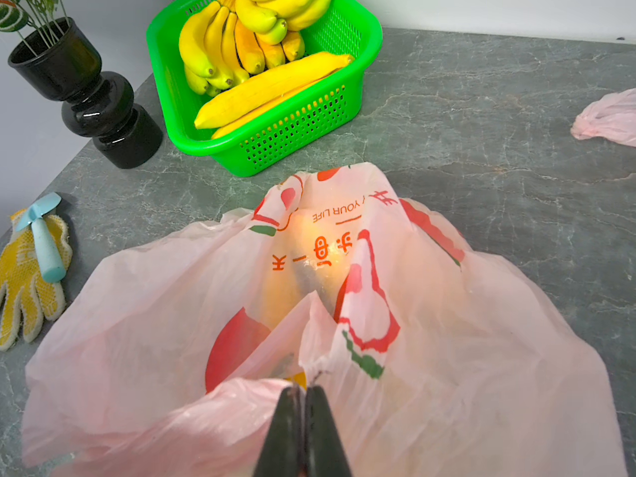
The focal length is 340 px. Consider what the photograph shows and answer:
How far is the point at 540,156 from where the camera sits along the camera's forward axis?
0.354m

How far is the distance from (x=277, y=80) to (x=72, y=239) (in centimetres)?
36.1

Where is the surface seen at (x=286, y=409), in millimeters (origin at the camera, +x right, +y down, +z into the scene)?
(-9, 41, 90)

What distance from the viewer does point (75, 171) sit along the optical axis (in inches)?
21.19

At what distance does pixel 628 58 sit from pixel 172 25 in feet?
2.007

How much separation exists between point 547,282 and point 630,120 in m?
0.128

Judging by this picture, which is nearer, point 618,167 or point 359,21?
point 618,167

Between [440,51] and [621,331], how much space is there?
1.197ft

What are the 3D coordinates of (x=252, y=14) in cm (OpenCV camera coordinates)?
(-9.1, -28.8, 44.2)

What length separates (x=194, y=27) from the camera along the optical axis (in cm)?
47.5

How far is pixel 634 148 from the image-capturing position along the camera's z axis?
0.335m

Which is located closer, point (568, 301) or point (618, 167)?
point (568, 301)

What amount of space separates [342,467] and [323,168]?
363 millimetres

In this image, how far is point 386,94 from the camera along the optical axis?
0.447 meters

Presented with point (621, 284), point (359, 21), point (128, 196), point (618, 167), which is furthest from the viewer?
point (128, 196)

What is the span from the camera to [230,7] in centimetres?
49.4

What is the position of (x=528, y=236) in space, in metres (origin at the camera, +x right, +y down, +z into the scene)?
(0.192, -0.003, 0.321)

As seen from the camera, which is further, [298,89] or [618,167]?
[298,89]

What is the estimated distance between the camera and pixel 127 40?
0.611 meters

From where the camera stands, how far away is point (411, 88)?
1.448ft

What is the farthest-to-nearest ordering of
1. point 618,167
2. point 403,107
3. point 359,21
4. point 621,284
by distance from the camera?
point 403,107 > point 359,21 > point 618,167 > point 621,284

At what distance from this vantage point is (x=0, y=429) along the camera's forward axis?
35.7 centimetres

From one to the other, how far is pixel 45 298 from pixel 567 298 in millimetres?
567
